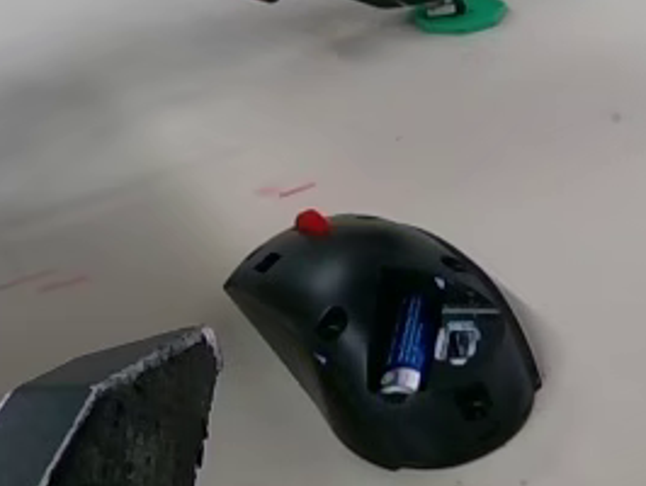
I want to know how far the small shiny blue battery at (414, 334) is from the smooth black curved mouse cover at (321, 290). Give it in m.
approximately 0.031m
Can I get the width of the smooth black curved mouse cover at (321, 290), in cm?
approximately 5.8cm
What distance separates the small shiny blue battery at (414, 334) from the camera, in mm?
approximately 256mm
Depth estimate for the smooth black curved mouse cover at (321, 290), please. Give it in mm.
approximately 267mm
